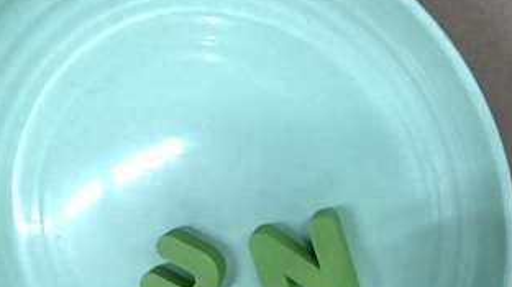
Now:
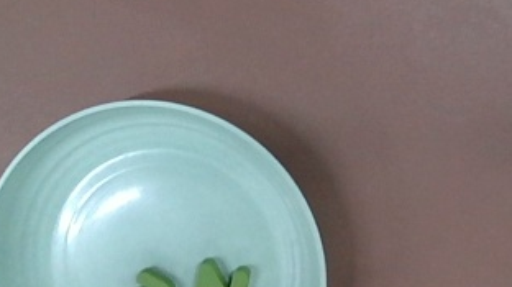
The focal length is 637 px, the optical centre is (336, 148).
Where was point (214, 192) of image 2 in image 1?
[290, 87]
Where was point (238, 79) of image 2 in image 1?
out of view
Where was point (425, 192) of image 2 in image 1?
out of view
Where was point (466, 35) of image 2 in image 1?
out of view
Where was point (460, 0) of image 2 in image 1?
out of view
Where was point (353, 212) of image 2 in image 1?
out of view
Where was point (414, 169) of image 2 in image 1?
out of view
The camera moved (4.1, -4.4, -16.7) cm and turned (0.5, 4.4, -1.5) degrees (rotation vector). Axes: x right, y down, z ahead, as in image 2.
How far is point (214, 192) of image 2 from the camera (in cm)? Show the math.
Same point in image 1: (290, 87)
Lens distortion: small
Corrected for the turn = (290, 87) rotated by (-0.5, -4.4, 1.5) degrees = (242, 90)
Parallax in y = 90 - 192 = -102 px
Pixels from centre = 90 - 148 = -58 px
Depth = (focal length * move down - pixels from centre * move ahead) / parallax = (637 * (-4.4) - (-58) * (-16.7)) / (-102) = (-2802.8 - 968.6) / (-102) = -3771.4 / (-102) = 37.0 cm
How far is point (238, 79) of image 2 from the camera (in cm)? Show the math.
Same point in image 1: out of view, so can't triangulate
Estimated depth ≈ 36.3 cm
